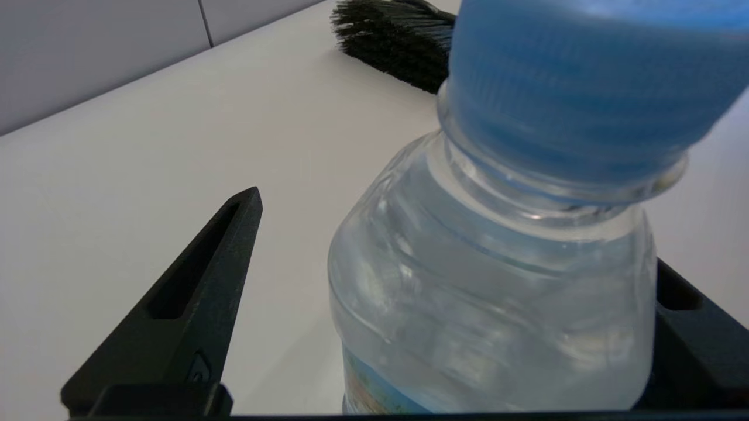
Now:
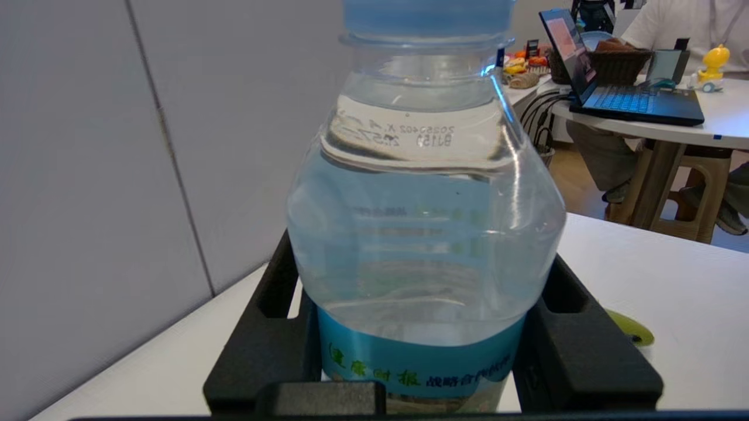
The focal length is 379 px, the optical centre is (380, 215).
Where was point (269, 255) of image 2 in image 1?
[270, 16]
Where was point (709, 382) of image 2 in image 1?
[712, 148]
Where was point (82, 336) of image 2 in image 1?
[70, 46]
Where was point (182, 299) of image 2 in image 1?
[178, 38]
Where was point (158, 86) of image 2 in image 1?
out of view
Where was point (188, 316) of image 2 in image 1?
[185, 60]
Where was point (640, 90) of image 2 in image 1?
out of view
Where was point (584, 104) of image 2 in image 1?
out of view
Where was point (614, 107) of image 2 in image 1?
out of view
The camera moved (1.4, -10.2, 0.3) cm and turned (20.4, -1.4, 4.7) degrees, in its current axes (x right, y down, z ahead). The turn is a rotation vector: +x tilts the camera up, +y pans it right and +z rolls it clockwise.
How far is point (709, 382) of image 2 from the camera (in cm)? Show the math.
Same point in image 1: (712, 148)
Lens distortion: small
Without the rotation = (712, 148) rotated by (-20.4, 1.4, -4.7) degrees = (724, 256)
Parallax in y = 256 − 382 = -126 px
Pixels from centre = 256 − 215 = 41 px
Depth = (focal length × move down − pixels from centre × move ahead) / parallax = (379 × (-10.2) − 41 × 0.3) / (-126) = (-3865.8 − 12.3) / (-126) = -3878.1 / (-126) = 30.8 cm
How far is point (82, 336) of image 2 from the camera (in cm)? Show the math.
Same point in image 1: (70, 46)
Lens distortion: small
Without the rotation = (70, 46) rotated by (-20.4, 1.4, -4.7) degrees = (101, 215)
Parallax in y = 215 − 336 = -121 px
Pixels from centre = 215 − 215 = 0 px
Depth = (focal length × move down − pixels from centre × move ahead) / parallax = (379 × (-10.2) − 0 × 0.3) / (-121) = (-3865.8 − 0) / (-121) = -3865.8 / (-121) = 31.9 cm
